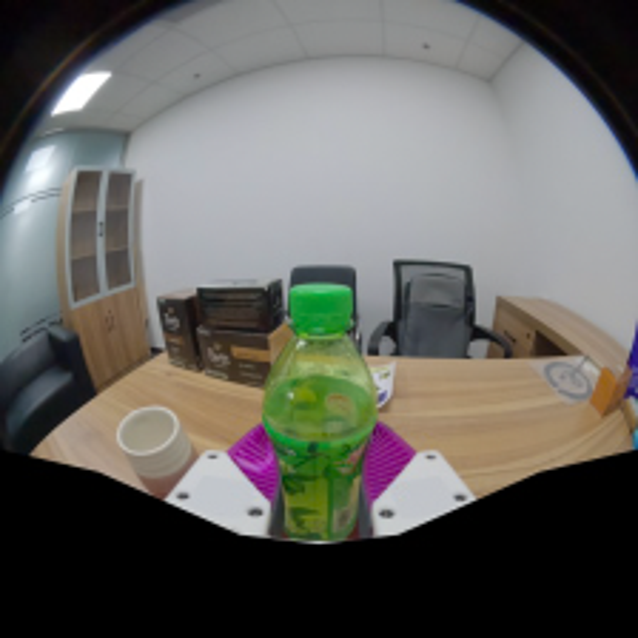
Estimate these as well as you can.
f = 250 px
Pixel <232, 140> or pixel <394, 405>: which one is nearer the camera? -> pixel <394, 405>
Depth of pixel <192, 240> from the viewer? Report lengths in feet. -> 5.5 feet
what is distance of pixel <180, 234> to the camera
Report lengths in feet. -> 5.5 feet
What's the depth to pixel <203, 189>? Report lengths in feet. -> 5.0 feet
